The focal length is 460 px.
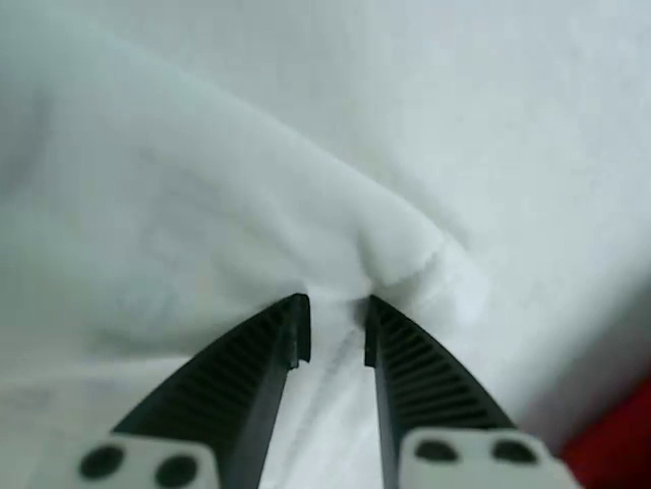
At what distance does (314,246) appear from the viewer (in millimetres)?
117

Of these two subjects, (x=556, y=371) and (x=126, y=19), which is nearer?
(x=126, y=19)

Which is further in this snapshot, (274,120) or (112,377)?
(112,377)

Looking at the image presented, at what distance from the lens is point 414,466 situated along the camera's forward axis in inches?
2.83

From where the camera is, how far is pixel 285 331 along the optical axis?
0.113 metres

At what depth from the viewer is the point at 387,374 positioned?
0.097 m

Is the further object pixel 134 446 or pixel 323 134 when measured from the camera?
pixel 323 134

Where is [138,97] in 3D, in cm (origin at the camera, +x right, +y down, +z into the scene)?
(-4.5, -3.4, 10.5)

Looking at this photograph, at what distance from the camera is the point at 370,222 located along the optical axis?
0.374ft

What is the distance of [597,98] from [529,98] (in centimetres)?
1.6

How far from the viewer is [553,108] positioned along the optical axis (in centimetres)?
10.8

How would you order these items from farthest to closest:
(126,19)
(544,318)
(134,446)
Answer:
(544,318) > (126,19) > (134,446)

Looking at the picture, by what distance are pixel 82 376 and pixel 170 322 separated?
0.100 ft

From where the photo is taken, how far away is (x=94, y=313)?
122 millimetres

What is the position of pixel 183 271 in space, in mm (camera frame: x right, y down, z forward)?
(-40, 7, 120)

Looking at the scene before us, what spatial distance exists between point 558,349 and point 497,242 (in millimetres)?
38

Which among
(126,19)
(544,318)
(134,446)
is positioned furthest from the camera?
(544,318)

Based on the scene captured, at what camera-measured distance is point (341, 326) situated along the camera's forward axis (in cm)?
12.5

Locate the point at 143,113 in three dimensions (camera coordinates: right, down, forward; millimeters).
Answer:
(-45, -30, 107)

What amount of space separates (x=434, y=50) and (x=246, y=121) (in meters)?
0.046

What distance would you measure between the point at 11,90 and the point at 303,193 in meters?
0.070

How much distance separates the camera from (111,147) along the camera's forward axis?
0.109m

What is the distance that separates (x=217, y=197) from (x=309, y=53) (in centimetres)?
4.0
